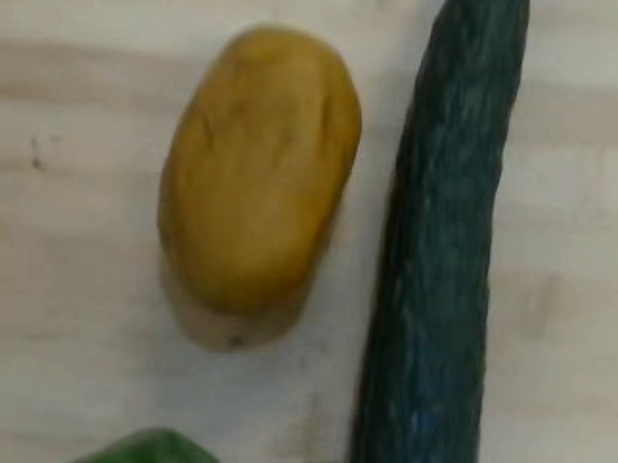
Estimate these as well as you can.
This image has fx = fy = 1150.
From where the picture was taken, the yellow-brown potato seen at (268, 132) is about 34.0 cm away.
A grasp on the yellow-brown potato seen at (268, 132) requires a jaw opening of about 5.3 cm.
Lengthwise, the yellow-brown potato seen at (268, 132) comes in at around 8.9 cm.
